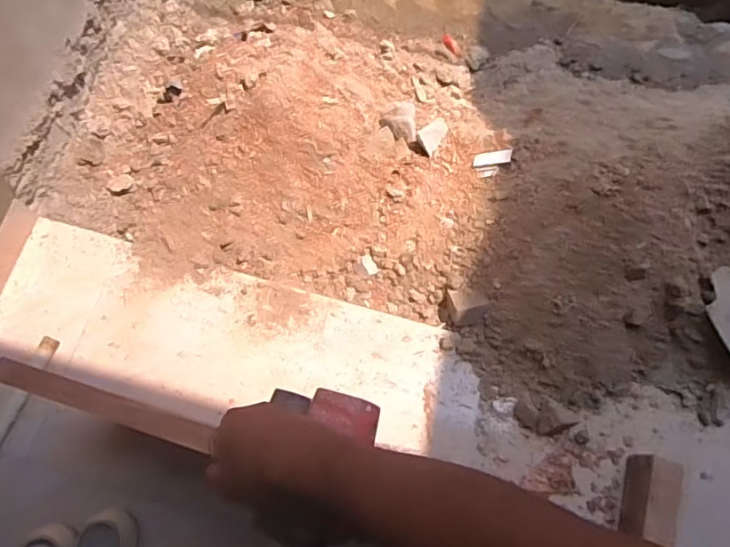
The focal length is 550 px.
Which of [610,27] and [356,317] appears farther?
[610,27]

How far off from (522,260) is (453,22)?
34.42 inches

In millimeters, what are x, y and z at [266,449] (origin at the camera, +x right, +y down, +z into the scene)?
(-79, 141, 438)

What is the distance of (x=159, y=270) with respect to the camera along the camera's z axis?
4.002 ft

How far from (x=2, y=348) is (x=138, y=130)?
58.1 cm

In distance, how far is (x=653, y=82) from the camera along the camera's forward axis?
1.610 meters

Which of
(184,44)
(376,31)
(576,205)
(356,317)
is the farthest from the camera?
(376,31)

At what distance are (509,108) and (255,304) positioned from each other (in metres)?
0.839

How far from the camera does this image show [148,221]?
1251mm

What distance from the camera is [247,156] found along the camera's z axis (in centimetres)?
119.7

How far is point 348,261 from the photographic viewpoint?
4.102ft

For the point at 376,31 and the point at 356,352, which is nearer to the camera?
the point at 356,352

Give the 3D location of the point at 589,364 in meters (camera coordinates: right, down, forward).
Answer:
(0.478, 0.194, 1.179)

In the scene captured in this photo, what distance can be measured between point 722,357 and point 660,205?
0.338 metres

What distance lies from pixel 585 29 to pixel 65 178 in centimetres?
151.0

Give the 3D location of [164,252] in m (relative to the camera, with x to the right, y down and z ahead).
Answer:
(-0.456, -0.049, 1.232)

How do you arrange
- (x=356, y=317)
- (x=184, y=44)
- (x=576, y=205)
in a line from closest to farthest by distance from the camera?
(x=576, y=205) < (x=356, y=317) < (x=184, y=44)

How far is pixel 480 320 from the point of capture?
1.196 meters

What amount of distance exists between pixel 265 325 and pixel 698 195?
3.138 ft

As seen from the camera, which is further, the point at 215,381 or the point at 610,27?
the point at 610,27

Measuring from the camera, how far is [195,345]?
3.886 feet

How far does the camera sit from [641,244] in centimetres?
111.5

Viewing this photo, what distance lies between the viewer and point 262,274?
48.60 inches
